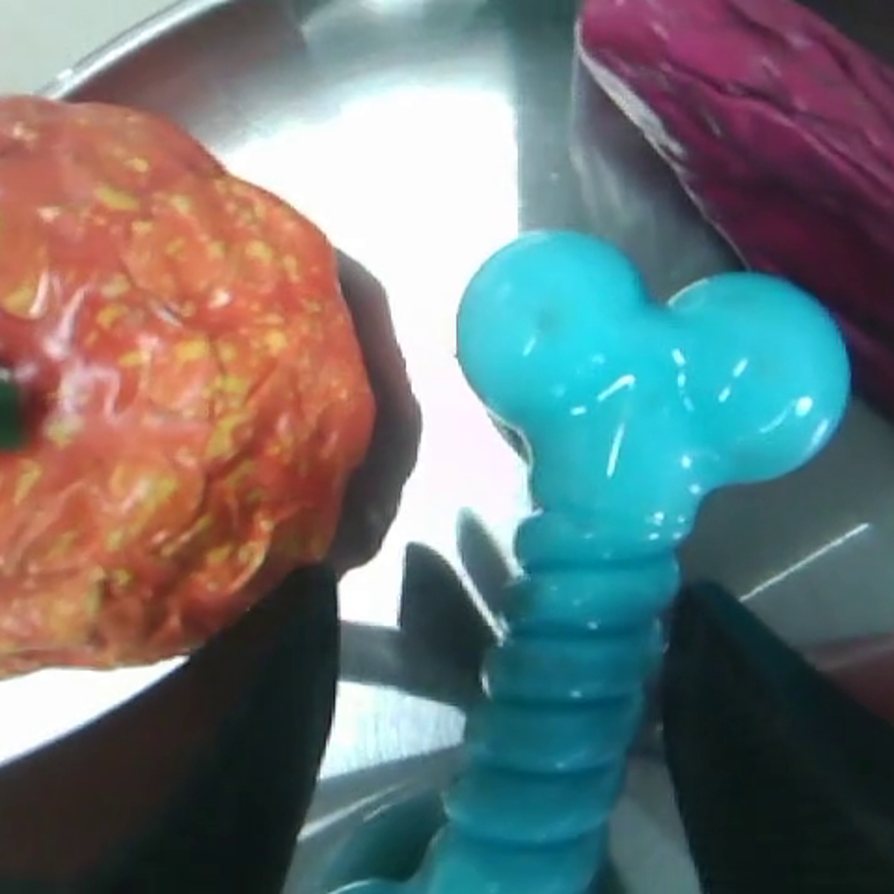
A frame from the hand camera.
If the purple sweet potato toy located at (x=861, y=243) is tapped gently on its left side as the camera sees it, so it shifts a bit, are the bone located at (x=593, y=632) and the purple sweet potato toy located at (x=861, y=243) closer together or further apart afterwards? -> Further apart.
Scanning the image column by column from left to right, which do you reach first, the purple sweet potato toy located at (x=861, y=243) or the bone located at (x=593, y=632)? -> The bone.
